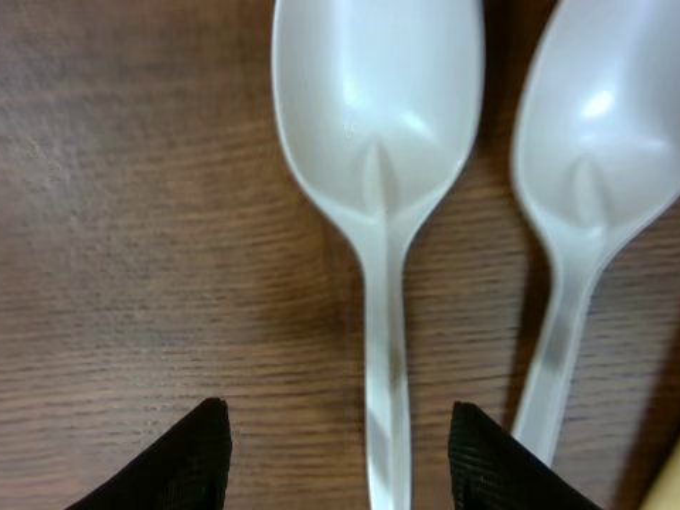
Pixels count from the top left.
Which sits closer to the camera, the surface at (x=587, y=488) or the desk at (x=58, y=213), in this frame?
I'd say the desk at (x=58, y=213).
